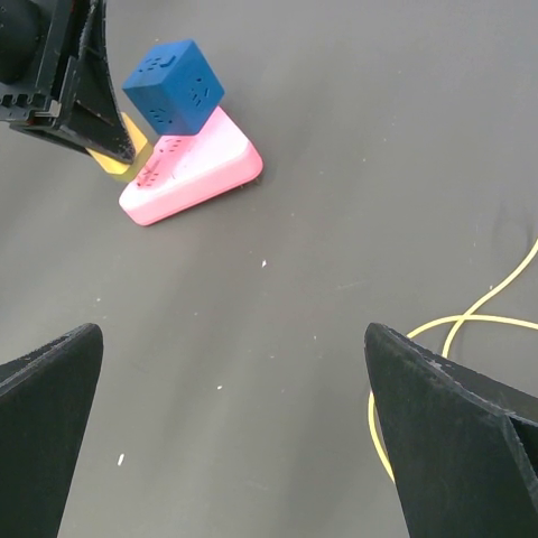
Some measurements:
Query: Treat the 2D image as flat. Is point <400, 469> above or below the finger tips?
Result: Below
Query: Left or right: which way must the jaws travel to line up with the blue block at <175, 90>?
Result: Left
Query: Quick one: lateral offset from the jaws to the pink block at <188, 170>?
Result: 4.4 centimeters left
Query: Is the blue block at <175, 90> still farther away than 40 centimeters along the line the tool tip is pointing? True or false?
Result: False
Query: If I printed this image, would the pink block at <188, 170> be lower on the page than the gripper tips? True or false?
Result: False
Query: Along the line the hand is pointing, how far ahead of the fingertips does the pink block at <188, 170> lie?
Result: Roughly 23.7 centimeters
